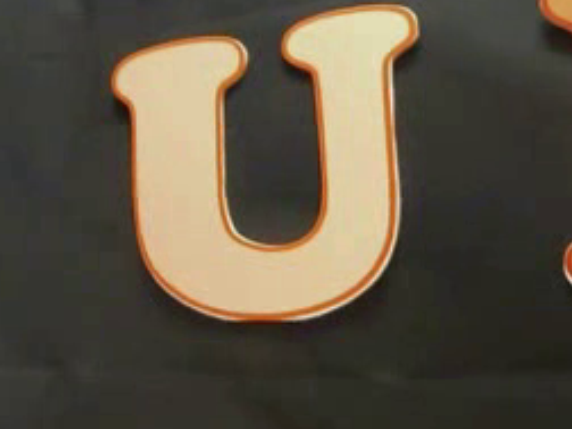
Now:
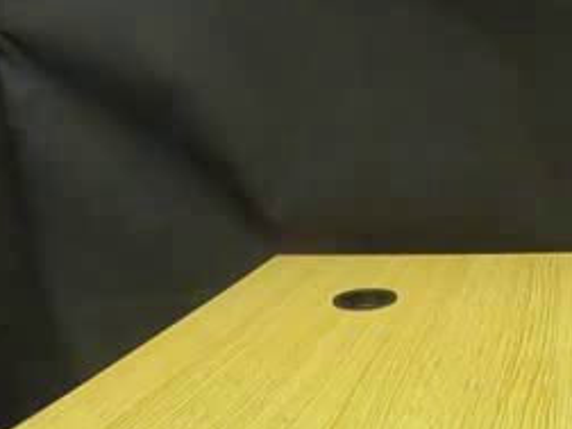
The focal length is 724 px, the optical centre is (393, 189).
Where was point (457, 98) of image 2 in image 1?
out of view
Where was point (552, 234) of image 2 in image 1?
out of view
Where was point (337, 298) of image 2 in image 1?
out of view
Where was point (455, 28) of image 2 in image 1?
out of view
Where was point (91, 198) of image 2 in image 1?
out of view
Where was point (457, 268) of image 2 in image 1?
out of view
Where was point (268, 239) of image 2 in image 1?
out of view
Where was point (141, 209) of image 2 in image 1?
out of view
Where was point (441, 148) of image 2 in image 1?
out of view
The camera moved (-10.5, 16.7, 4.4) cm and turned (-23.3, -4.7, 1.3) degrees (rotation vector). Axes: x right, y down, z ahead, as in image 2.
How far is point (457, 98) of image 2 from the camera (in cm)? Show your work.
Match in image 1: out of view, so can't triangulate
Depth by eye ≈ 65.6 cm
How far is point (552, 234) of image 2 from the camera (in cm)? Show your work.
Match in image 1: out of view, so can't triangulate
Depth by eye ≈ 68.6 cm
